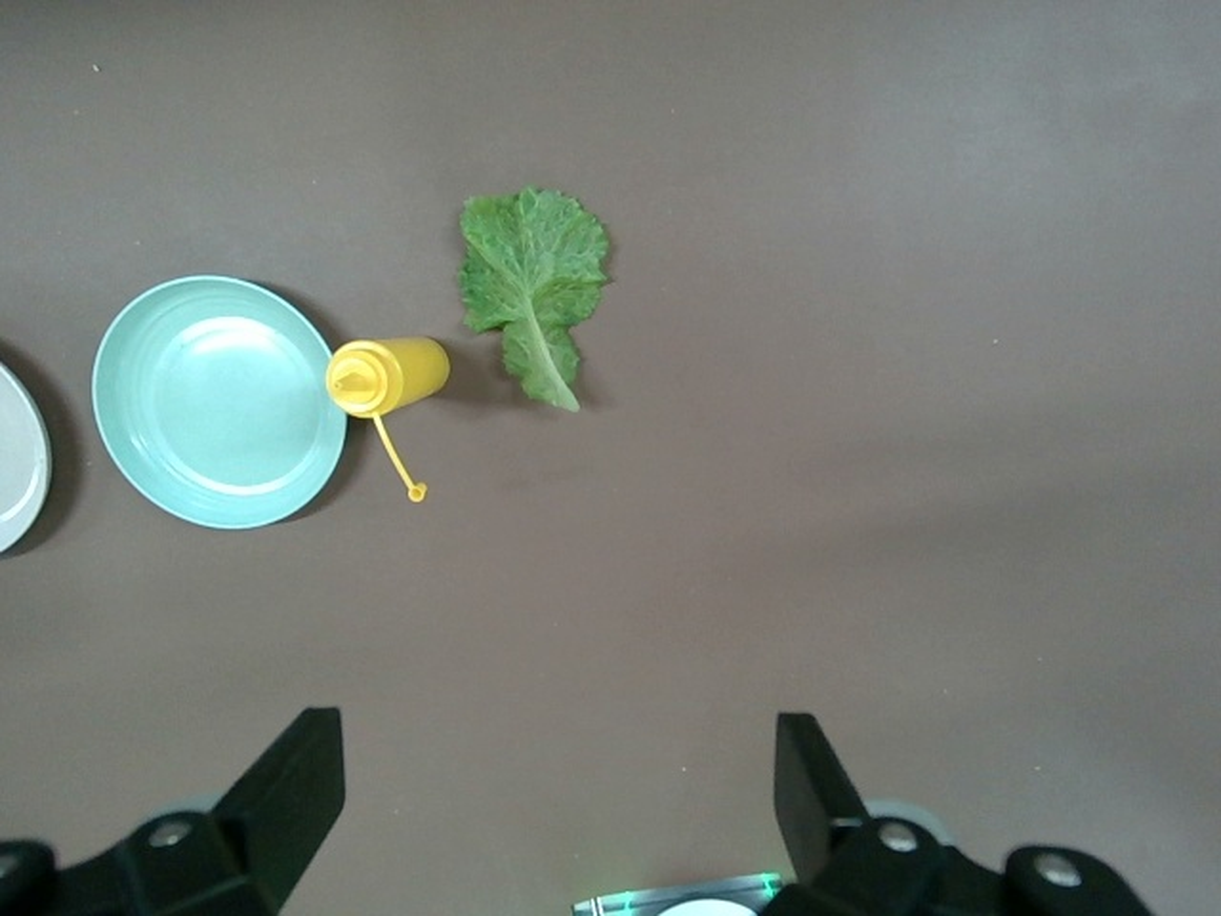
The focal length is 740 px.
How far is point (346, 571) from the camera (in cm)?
62.3
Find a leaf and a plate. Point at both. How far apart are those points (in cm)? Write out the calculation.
Leaf: at (531, 277), depth ≈ 55.5 cm
Plate: at (222, 424), depth ≈ 59.1 cm
Gap in the image plane ≈ 27.6 cm
Depth gap = 59.1 - 55.5 = 3.6 cm
Straight-line distance = √(gap in the image plane² + depth gap²) = √(27.6² + 3.6²) = 27.8 cm
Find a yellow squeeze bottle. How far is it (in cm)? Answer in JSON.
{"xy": [374, 376], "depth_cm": 43.9}
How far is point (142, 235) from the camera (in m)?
0.569
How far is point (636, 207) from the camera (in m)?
0.564
